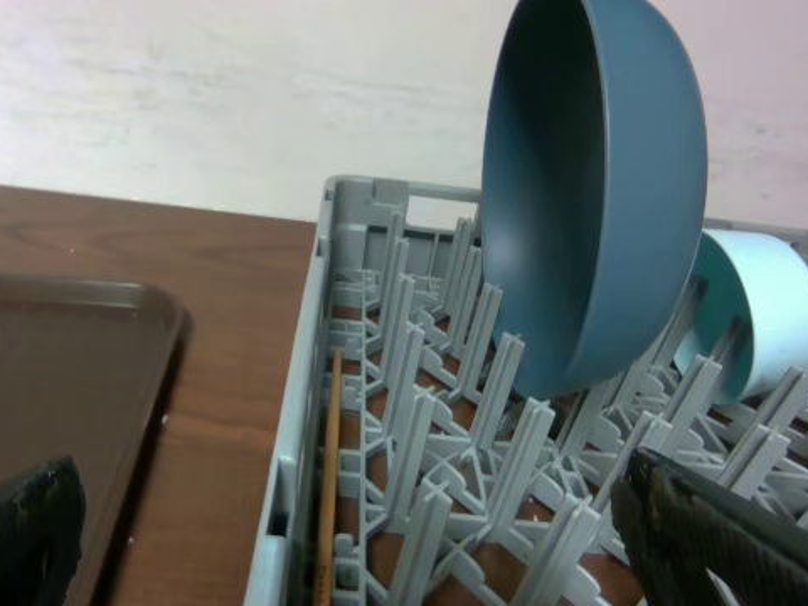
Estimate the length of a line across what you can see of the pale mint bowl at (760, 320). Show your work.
Real span ≈ 10.5 cm
Opposite edges: (737, 400), (772, 236)
Span in pixels = √((772 − 737)² + (400 − 236)²) = 168 px
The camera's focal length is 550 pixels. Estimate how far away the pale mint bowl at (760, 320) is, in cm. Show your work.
Depth = focal length × real span / span in pixels = 550 × 10.5 / 168 = 34.4 cm
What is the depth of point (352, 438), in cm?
32.9
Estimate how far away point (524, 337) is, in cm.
32.0
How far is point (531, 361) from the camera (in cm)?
29.9
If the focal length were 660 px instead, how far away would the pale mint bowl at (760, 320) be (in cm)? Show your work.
Depth = focal length × real span / span in pixels = 660 × 10.5 / 168 = 41.2 cm
